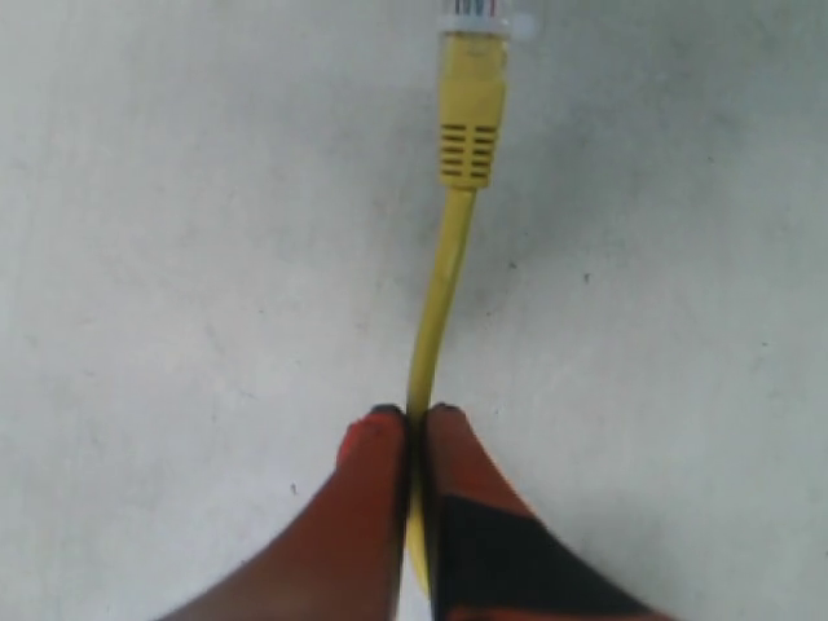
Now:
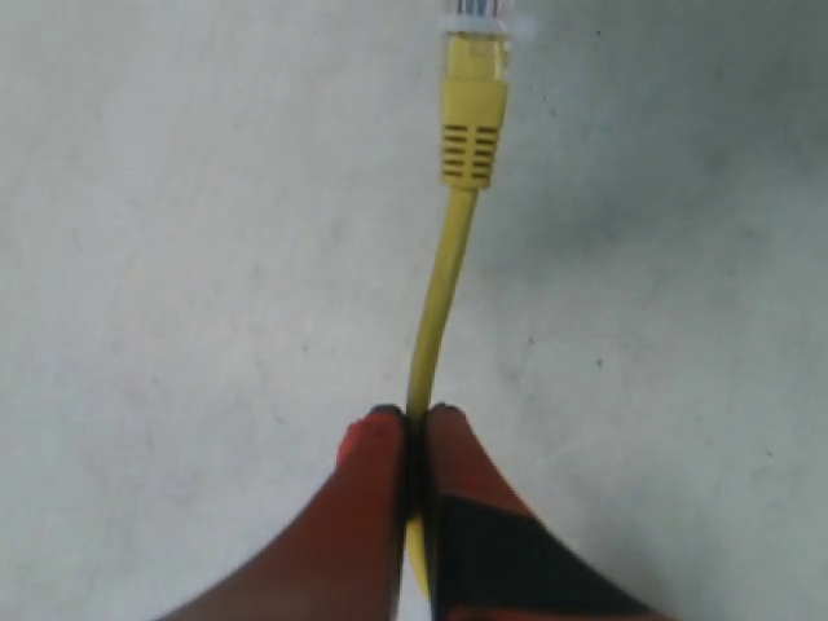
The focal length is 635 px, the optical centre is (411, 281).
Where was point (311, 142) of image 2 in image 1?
[236, 74]
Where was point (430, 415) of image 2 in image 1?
on the gripper
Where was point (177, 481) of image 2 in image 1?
[138, 482]
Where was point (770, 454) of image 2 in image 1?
[766, 345]
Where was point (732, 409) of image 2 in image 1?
[725, 305]
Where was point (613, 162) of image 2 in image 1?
[576, 60]
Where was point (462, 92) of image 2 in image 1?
moved
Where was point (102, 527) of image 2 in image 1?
[57, 549]
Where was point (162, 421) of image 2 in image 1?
[108, 417]
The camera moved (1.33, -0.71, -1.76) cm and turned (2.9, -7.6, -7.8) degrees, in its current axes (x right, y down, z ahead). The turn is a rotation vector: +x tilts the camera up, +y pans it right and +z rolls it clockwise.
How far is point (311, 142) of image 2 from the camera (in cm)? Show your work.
Same point in image 1: (236, 74)
Lens distortion: small
With the camera's turn undone = (236, 74) rotated by (-2.9, 7.6, 7.8) degrees = (352, 98)
Parallax in y = 98 - 142 = -44 px
Pixels from centre = 98 - 281 = -183 px
Depth = (focal length * move down - pixels from centre * move ahead) / parallax = (635 * (-0.71) - (-183) * (-1.76)) / (-44) = (-450.85 - 322.08) / (-44) = -772.93 / (-44) = 17.6 cm
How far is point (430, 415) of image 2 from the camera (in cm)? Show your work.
Same point in image 1: it moves with the camera, so can't triangulate
Depth ~ 10.9 cm
